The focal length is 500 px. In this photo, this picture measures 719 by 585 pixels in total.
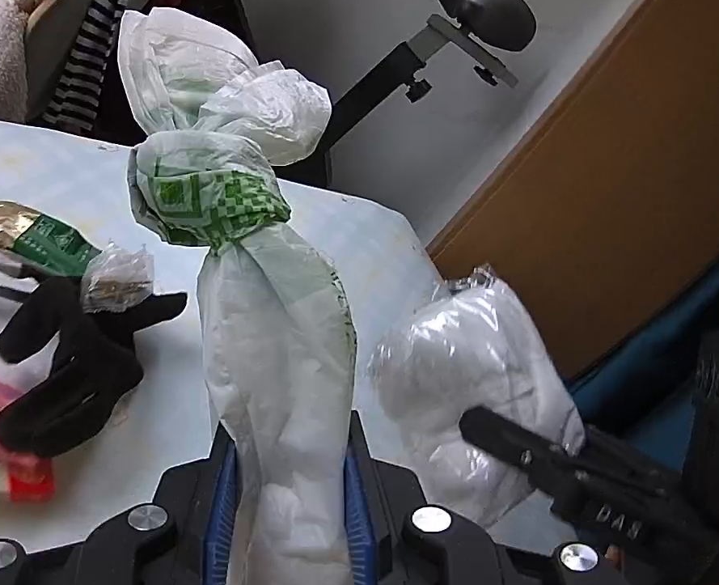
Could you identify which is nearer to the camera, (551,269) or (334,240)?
(334,240)

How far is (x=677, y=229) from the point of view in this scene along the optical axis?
1.857 feet

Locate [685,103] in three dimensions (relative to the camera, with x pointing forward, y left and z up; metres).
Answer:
(0.486, -0.411, 0.227)

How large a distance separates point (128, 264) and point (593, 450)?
0.30 metres

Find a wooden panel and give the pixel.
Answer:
(695, 82)

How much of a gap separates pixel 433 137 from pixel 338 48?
0.32 metres

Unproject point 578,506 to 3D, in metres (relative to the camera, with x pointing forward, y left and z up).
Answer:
(0.171, -0.089, -0.083)

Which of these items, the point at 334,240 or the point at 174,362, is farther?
the point at 334,240

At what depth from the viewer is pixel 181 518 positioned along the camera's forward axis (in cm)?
8.0

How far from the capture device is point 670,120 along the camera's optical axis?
504 millimetres

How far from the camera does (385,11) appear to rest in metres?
1.04

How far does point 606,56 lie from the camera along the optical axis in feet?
1.64

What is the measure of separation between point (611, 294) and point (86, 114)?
2.583 feet

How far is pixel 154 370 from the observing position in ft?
1.06

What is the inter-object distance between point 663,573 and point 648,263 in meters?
0.54

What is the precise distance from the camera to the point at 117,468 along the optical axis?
263 millimetres

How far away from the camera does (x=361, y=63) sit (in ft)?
3.68

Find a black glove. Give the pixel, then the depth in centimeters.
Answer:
(78, 365), 23.4 centimeters

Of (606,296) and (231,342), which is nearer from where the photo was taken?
(231,342)
